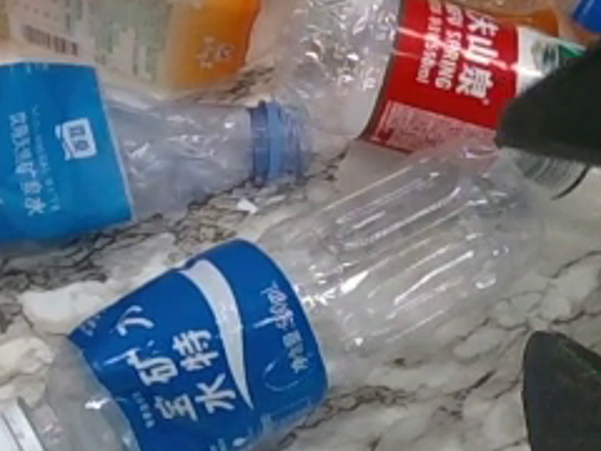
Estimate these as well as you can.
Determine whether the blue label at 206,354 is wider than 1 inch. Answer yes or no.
Yes.
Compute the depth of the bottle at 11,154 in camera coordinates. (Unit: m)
0.357 meters.
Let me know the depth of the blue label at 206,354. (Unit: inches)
12.1 inches.
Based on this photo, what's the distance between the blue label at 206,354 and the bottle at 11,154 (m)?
0.111 meters.
